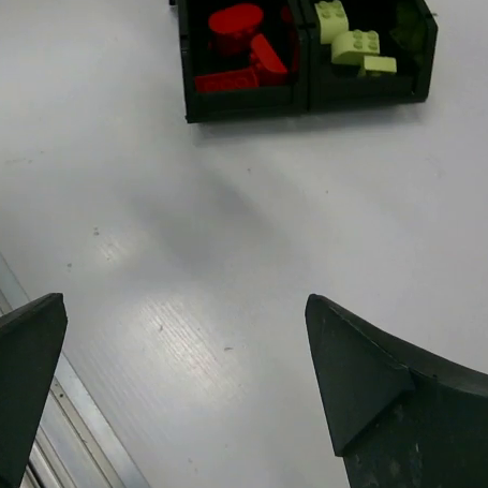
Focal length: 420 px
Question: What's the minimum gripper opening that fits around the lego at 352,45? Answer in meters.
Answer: 0.050 meters

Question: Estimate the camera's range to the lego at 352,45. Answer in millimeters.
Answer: 458 millimeters

